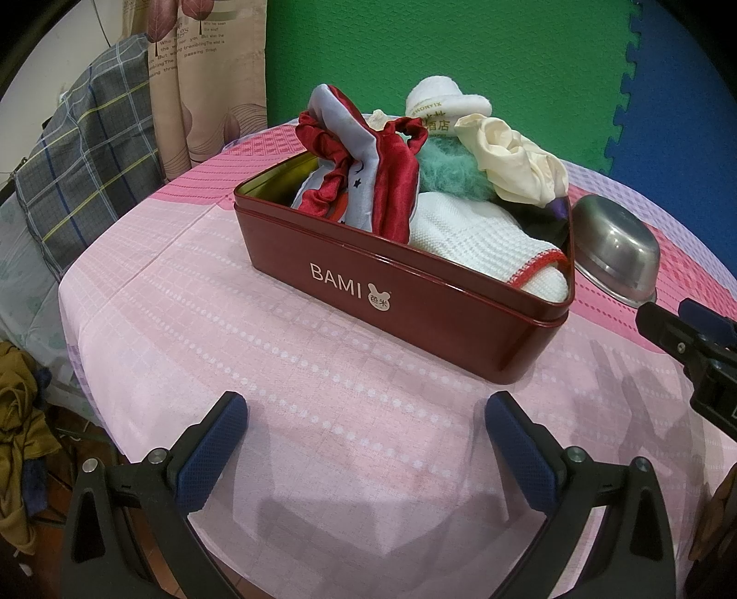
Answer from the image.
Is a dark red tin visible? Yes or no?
Yes

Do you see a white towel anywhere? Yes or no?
Yes

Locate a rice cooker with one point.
Not in this picture

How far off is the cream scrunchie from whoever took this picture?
~0.112 metres

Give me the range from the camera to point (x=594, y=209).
~0.162 metres

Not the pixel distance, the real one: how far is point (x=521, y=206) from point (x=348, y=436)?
~0.148 metres

